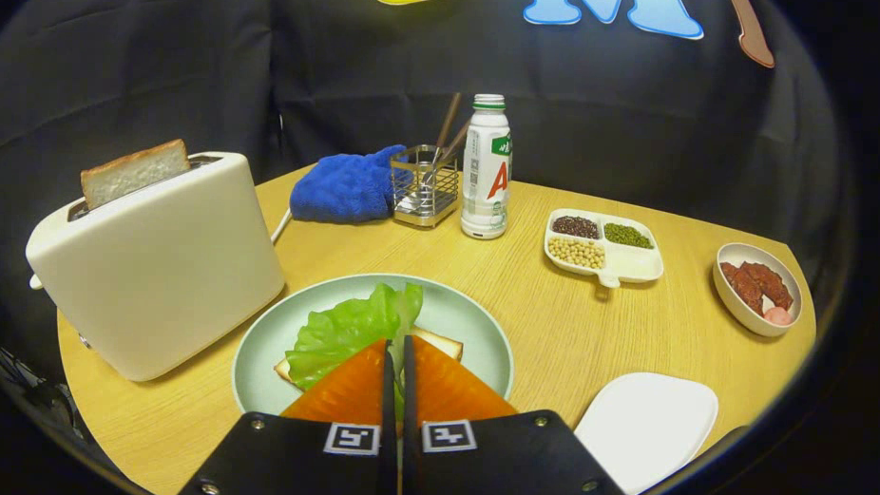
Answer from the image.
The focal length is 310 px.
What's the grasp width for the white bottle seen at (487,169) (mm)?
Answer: ~58 mm.
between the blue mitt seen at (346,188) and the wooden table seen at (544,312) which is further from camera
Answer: The blue mitt.
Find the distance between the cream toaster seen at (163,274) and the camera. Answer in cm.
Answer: ~17.8 cm.
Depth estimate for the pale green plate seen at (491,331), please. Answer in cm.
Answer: ~21.9 cm.
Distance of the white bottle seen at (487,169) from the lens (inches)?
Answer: ~14.2 in.
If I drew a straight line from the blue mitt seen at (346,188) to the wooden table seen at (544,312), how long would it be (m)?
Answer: ~0.327 m.
